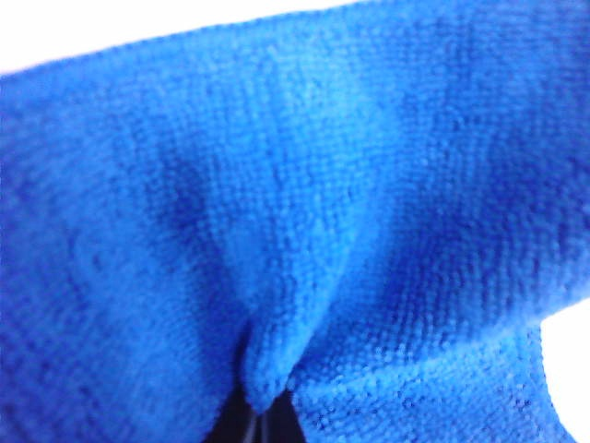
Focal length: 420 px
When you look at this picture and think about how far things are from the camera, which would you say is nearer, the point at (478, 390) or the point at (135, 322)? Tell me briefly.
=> The point at (135, 322), it seems.
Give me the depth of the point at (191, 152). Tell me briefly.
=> The point at (191, 152) sits about 98 mm away.
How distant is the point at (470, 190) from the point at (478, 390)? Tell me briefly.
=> Estimated: 58 mm.
